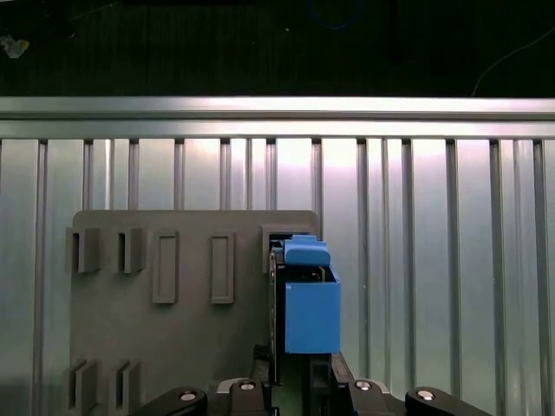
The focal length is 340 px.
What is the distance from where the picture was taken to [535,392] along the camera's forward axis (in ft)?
0.97

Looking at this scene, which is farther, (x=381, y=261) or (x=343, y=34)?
(x=343, y=34)

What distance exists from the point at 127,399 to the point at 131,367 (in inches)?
0.87

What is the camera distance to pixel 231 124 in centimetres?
29.7

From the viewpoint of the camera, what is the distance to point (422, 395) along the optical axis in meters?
0.10

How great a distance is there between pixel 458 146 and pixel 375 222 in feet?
0.33

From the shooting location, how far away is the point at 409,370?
29.5 cm

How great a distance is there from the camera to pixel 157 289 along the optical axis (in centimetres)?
27.5

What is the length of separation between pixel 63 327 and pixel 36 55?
1.18 metres

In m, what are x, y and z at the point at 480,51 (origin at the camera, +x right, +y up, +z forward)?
(0.680, 0.539, 1.136)

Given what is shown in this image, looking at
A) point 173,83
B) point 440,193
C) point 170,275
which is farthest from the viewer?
point 173,83

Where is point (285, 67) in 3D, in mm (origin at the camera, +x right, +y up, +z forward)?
(25, 470, 1107)

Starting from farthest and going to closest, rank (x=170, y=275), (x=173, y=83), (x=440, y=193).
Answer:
(x=173, y=83)
(x=440, y=193)
(x=170, y=275)

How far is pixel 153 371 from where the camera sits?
0.28 m

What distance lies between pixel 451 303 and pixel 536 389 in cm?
10.5

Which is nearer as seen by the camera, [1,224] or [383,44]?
[1,224]

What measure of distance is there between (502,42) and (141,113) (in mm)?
1312

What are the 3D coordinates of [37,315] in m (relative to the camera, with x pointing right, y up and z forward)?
(-0.204, -0.087, 0.287)

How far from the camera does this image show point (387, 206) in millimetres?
300

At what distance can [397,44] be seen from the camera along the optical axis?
112.2 cm

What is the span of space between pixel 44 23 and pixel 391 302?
1362 mm

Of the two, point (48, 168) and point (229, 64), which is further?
point (229, 64)

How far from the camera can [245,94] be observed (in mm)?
1101
